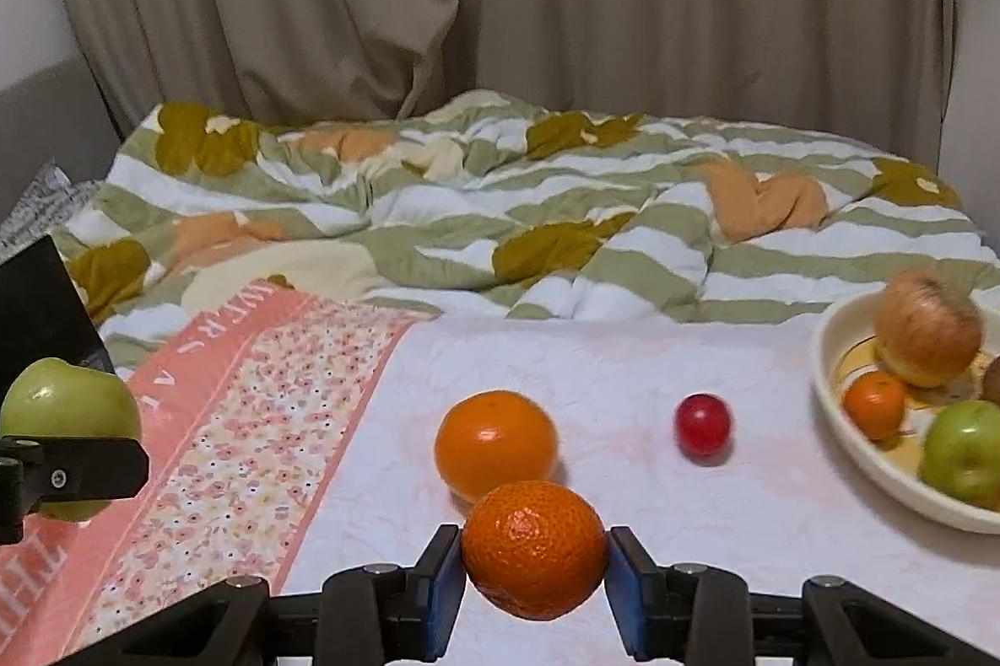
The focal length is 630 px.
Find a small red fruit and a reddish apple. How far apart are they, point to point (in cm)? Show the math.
Small red fruit: at (704, 426), depth ~ 31.0 cm
Reddish apple: at (930, 329), depth ~ 29.8 cm
Offset in the image plane ~ 14.3 cm
Depth offset = 31.0 - 29.8 = 1.2 cm
Distance = sqrt(offset in the image plane**2 + depth offset**2) = sqrt(14.3**2 + 1.2**2) = 14.4 cm
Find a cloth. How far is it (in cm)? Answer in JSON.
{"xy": [782, 555], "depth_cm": 27.0}
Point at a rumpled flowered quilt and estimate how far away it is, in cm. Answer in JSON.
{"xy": [522, 211], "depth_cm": 94.5}
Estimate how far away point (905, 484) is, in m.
0.25
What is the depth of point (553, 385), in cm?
37.0
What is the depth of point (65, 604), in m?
0.27
